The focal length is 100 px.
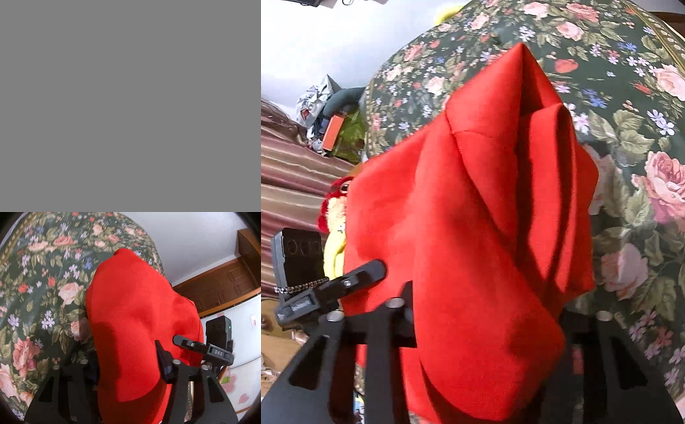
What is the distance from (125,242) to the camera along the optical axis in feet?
0.90

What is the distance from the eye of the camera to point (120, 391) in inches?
2.67

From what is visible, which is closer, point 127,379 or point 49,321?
point 127,379

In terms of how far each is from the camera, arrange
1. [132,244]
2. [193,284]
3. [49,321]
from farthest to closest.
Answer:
[193,284], [132,244], [49,321]

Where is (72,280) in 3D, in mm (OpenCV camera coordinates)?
(-96, -60, 137)

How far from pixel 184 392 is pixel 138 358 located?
4.6 centimetres

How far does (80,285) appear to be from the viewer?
138mm

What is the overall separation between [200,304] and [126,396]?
6.585 feet

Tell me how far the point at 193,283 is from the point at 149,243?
72.68 inches

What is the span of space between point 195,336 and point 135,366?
128mm

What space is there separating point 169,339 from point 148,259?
0.30 m

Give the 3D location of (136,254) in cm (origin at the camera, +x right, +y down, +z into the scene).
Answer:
(1.9, -20.3, 27.5)

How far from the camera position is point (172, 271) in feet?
5.62

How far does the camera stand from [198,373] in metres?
0.06

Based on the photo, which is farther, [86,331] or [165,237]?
[165,237]

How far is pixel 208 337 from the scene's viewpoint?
206 millimetres

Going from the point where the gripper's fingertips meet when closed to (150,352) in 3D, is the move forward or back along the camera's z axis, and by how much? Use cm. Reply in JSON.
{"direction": "back", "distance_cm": 4.4}

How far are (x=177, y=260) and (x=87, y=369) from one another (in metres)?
1.90

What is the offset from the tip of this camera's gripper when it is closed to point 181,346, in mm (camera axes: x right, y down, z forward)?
(76, 8, 1)

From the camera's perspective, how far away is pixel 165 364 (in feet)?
0.25

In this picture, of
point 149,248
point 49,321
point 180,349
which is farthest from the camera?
point 149,248

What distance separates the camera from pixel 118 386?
70mm

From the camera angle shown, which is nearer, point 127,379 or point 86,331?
point 127,379

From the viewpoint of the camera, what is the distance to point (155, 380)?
0.07 m

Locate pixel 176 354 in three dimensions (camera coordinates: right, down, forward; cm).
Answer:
(7.1, 5.7, 13.7)

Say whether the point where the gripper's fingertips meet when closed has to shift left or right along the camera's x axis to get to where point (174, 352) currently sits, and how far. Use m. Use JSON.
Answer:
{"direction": "right", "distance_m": 0.066}

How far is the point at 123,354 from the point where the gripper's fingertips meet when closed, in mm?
54
